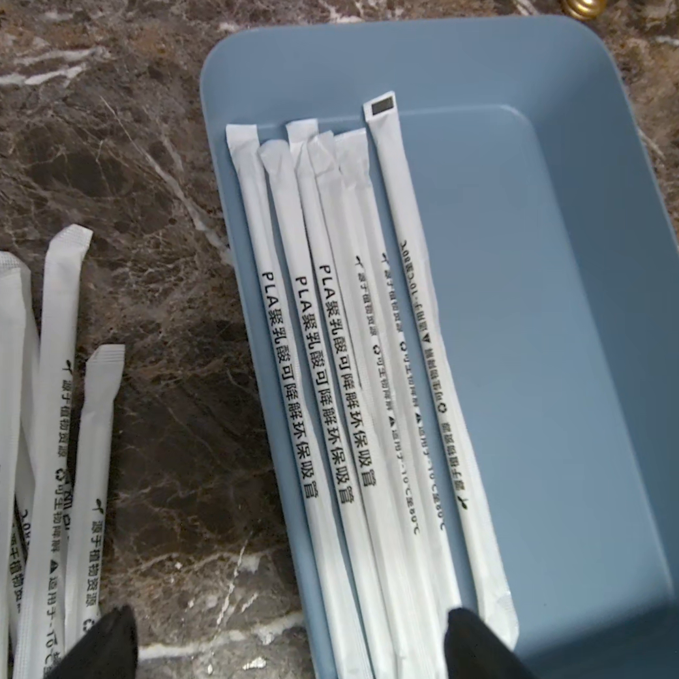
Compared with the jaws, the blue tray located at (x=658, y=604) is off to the right.
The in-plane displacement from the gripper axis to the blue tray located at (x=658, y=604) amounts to 0.171 m to the right and 0.087 m down.
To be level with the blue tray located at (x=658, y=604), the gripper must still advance 0.071 m.
